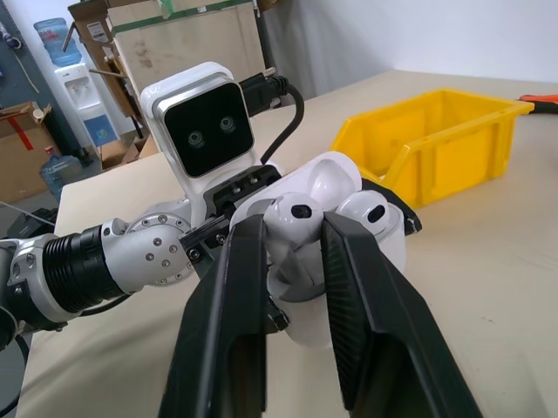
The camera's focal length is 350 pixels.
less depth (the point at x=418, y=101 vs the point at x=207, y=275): The point at x=207, y=275
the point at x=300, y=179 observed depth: 121 mm
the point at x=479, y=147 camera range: 341 mm
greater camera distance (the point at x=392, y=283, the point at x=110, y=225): The point at x=110, y=225
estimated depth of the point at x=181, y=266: 243 mm
